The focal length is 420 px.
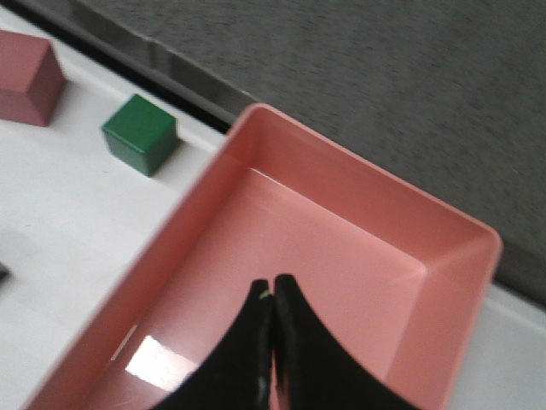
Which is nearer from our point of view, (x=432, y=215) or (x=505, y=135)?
(x=432, y=215)

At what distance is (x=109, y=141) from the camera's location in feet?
1.299

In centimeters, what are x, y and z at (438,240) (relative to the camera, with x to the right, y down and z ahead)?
(15.2, 4.1, 38.2)

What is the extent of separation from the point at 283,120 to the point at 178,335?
0.204 metres

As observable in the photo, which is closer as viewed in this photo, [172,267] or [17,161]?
[172,267]

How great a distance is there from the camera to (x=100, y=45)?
0.454 metres

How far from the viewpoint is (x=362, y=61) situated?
1.313 feet

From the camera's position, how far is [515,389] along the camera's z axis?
1.313 ft

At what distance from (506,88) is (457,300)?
0.220 m

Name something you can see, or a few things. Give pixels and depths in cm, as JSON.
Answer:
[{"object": "pink bin", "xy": [341, 257], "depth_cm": 41.6}]

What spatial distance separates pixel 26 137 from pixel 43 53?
87mm

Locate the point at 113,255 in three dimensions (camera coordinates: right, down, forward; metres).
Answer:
(-0.144, 0.055, 0.386)

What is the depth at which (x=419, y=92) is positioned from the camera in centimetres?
39.8

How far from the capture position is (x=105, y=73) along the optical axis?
45.4cm

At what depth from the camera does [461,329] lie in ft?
1.055

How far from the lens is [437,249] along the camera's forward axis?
1.293 feet

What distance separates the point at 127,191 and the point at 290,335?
36.0 centimetres

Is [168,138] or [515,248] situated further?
[168,138]
